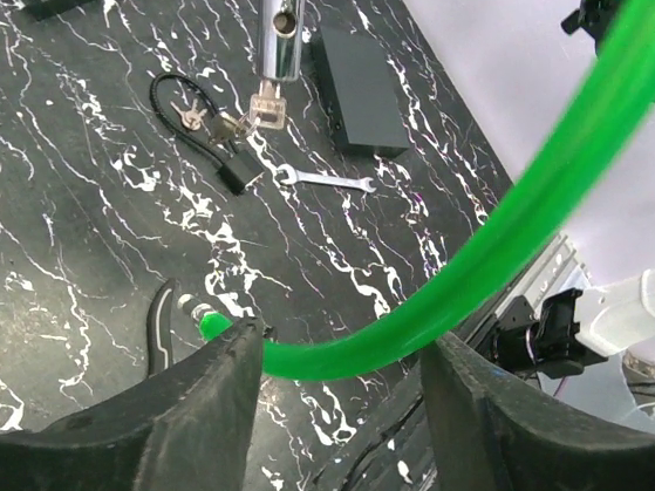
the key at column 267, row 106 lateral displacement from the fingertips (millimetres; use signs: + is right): -40
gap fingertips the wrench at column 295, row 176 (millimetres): 437
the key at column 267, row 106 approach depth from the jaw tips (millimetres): 157
